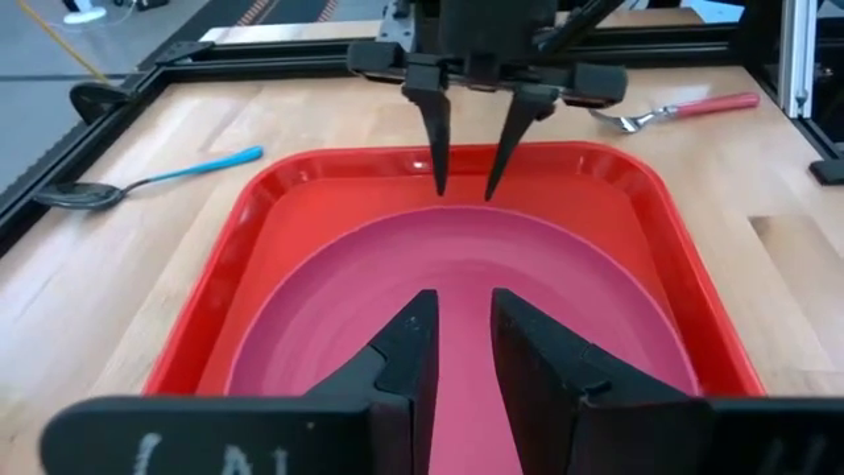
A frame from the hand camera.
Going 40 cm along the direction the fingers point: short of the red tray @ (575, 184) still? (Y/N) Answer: N
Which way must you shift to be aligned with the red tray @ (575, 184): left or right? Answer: right
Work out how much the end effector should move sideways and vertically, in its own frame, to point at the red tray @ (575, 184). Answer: 12.1 cm to the right / 2.5 cm down
